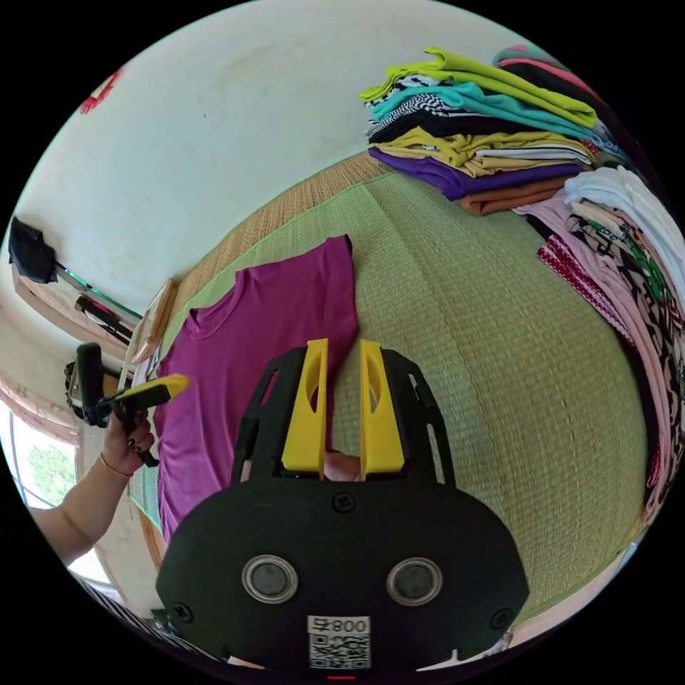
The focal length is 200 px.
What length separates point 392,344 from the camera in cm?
21.7

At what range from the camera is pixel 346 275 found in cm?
28.1

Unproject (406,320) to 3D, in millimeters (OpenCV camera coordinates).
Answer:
(69, -30, 219)

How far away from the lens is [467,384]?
6.49 inches

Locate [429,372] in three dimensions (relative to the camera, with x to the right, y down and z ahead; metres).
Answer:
(0.084, 0.025, 0.187)

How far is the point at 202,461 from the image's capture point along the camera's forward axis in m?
0.286

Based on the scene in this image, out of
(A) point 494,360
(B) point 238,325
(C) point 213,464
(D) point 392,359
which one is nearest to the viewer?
(D) point 392,359

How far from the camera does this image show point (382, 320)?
0.234 m

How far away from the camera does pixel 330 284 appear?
0.953 ft

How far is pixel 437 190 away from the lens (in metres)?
0.278

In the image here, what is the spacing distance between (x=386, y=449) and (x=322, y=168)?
840 millimetres

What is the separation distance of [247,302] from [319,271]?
18.5 cm

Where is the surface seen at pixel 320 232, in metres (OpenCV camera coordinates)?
(-0.052, -0.235, 0.370)

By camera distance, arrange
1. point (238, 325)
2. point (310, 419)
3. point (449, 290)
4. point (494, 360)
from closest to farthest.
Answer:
point (310, 419), point (494, 360), point (449, 290), point (238, 325)

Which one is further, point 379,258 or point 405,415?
point 379,258

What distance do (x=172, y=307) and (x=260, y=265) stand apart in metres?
0.692

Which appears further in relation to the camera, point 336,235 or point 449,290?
point 336,235

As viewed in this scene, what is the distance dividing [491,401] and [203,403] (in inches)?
18.60

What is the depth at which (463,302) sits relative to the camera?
0.195 metres

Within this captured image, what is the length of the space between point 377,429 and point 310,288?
280mm

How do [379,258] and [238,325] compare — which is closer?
[379,258]

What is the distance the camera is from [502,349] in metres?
0.159

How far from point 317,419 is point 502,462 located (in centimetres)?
17.2
